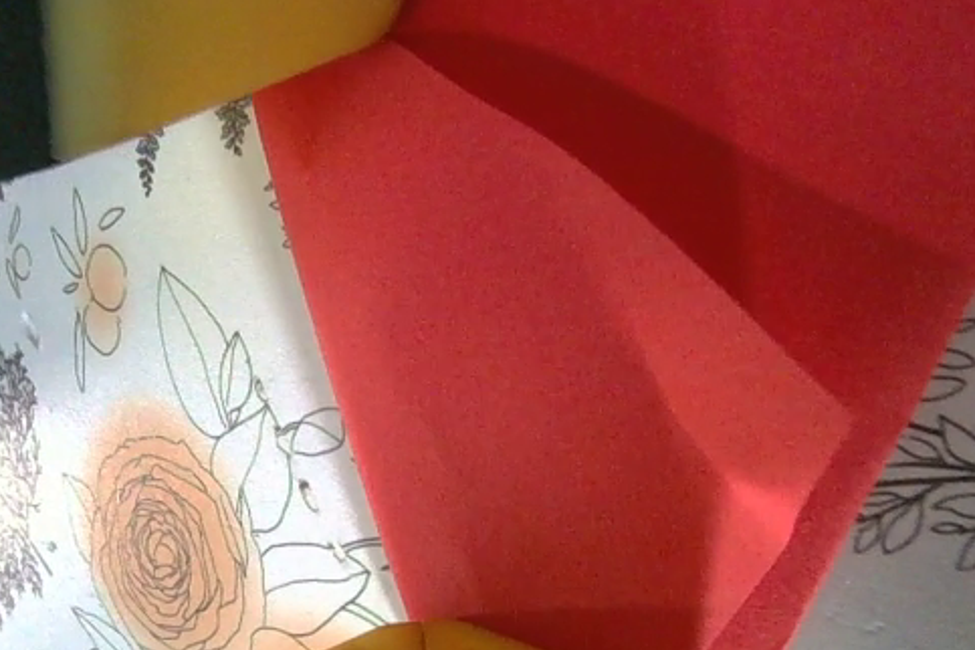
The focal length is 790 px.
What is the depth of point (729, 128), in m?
0.068
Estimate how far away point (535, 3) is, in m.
0.076
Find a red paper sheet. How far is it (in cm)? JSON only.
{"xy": [788, 79], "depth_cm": 6.5}
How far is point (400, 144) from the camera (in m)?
0.085
